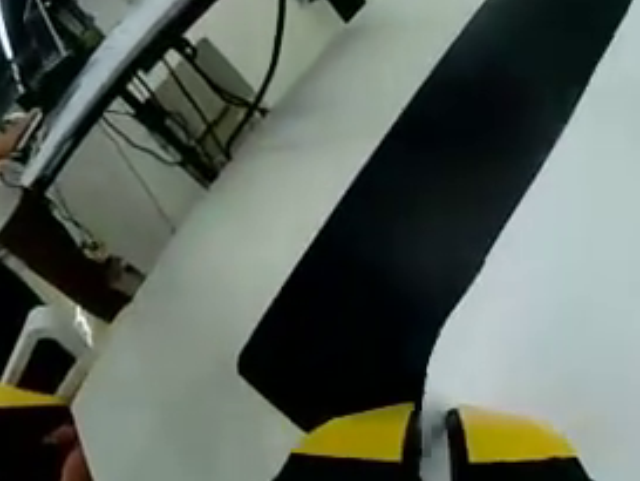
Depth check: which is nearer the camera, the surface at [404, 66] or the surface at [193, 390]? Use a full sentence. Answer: Comparing the surface at [404, 66] and the surface at [193, 390], the smaller distance from the camera belongs to the surface at [193, 390].
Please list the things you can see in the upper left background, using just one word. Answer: Cables
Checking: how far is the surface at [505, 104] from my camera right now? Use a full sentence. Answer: From the viewpoint of this photo, the surface at [505, 104] is 212 mm away.
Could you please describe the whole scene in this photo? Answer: The camera looks over a pale, smooth surface with a long, flat black shape lying across it, and the yellow-and-black tips of a gripper show at the bottom edge. In the upper left there is a cluttered area with dark cables and a table-like edge, and part of a white chair-like object appears at the lower left.
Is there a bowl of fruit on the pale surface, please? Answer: No, there isn't.
